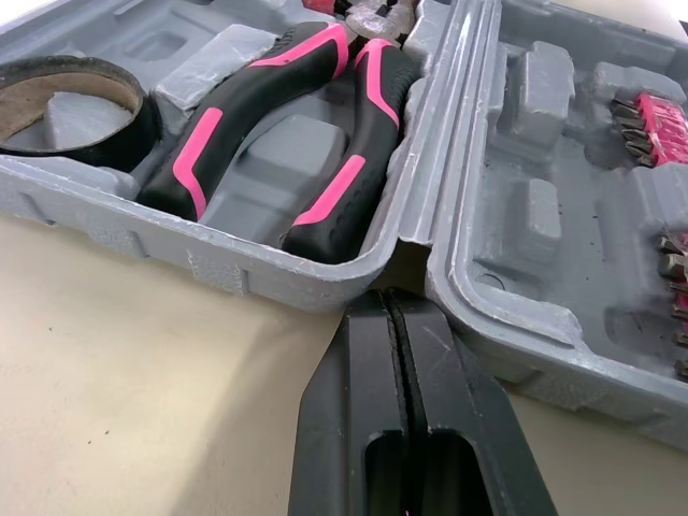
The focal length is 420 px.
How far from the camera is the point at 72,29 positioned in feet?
0.404

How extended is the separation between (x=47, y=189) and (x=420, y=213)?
0.250 ft

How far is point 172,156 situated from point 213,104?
21 mm

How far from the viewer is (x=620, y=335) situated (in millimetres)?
100

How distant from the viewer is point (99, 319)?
0.284 ft

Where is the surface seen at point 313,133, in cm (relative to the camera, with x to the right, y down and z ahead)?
(-1.0, -3.6, 12.1)

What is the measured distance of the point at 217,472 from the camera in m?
0.074

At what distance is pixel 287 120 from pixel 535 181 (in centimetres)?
7.4

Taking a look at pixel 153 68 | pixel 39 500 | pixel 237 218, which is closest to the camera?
pixel 39 500

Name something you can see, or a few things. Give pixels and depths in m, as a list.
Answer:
- black tape roll [109,145]: 0.099 m

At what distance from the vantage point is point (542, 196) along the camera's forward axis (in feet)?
0.390

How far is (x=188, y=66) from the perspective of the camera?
12.1 centimetres

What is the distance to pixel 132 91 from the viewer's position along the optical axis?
11.1 centimetres

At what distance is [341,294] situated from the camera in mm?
84

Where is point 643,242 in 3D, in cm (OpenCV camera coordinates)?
(8.2, -0.5, 11.8)

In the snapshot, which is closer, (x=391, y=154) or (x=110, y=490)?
(x=110, y=490)

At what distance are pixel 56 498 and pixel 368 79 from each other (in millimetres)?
122

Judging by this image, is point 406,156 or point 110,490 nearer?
point 110,490
